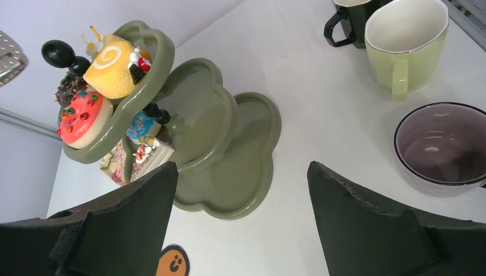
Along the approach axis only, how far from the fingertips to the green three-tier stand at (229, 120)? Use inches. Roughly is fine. ~6 inches
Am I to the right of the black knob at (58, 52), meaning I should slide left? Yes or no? Yes
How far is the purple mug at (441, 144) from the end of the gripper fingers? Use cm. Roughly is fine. ~29 centimeters
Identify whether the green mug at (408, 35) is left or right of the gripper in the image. Right
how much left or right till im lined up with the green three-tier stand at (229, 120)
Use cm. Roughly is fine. 2 centimeters to the left
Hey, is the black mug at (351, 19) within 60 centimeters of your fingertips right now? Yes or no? Yes
